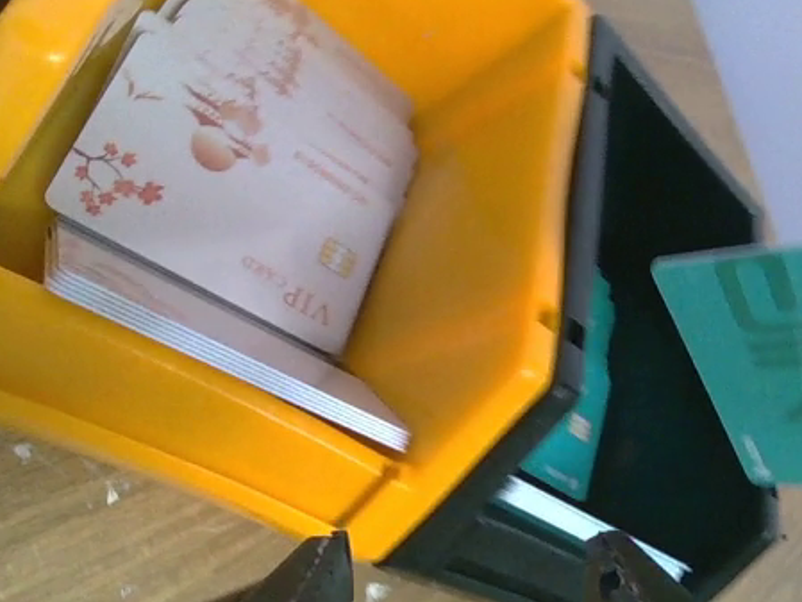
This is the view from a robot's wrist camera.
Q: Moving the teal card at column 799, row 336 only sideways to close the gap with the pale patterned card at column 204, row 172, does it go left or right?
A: left
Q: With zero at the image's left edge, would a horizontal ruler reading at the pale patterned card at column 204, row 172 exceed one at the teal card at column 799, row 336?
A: no
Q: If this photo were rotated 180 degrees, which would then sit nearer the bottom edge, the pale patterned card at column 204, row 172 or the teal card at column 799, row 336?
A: the pale patterned card
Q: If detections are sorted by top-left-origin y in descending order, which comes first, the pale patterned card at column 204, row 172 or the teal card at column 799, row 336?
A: the teal card
